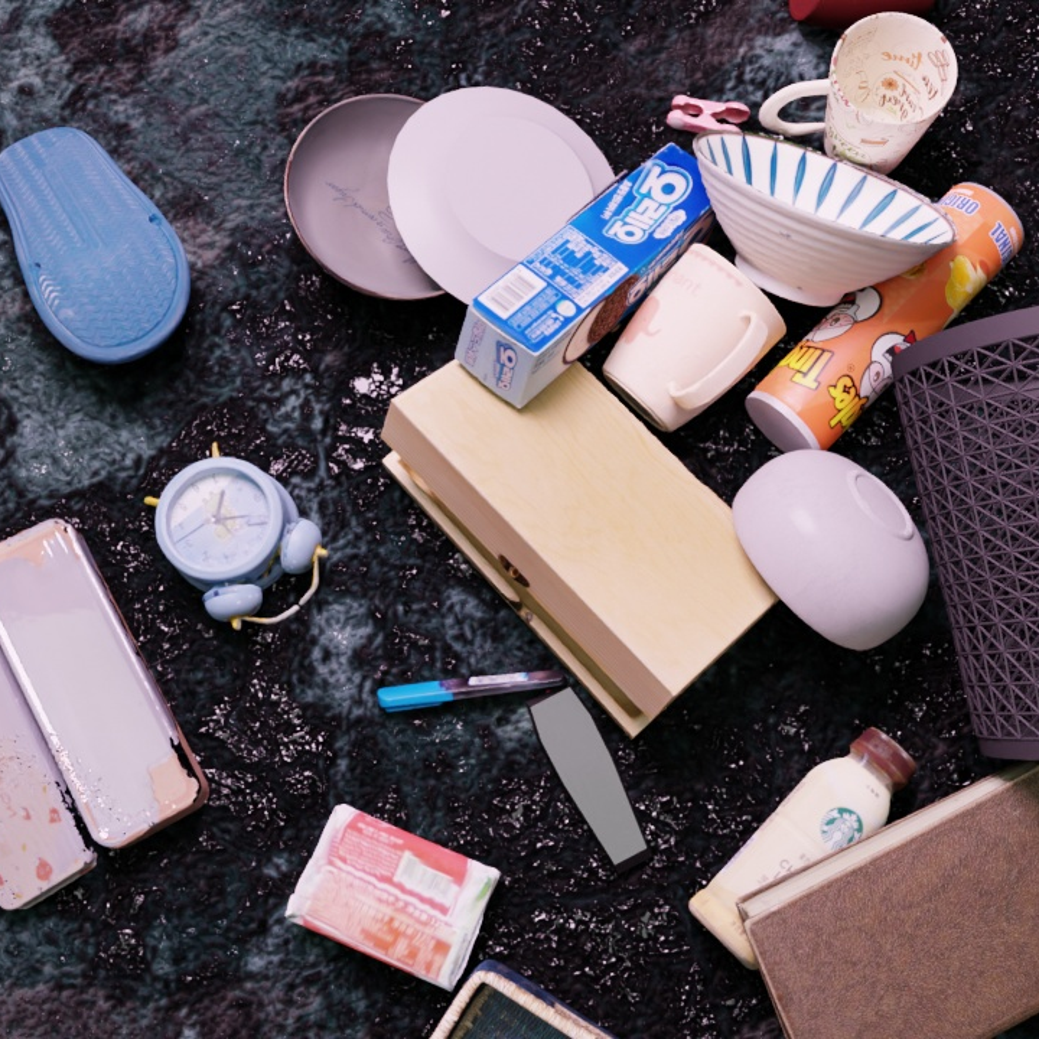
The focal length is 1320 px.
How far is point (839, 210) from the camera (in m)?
0.820
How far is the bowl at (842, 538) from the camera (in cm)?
81.8
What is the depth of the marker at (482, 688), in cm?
85.9
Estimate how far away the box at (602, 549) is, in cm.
85.8
